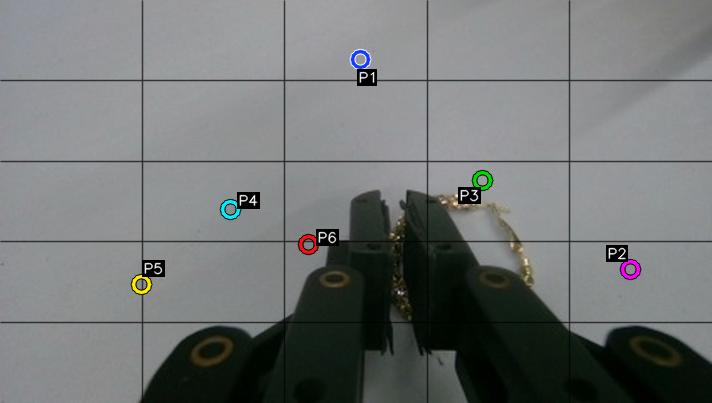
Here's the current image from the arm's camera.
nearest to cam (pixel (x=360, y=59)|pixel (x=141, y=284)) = Pixel (x=141, y=284).
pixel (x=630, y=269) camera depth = 11.1 cm.
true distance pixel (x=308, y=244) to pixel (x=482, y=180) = 6.3 cm.
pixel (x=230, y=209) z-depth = 12.2 cm.
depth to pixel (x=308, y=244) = 11.6 cm.
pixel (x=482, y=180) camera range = 12.4 cm.
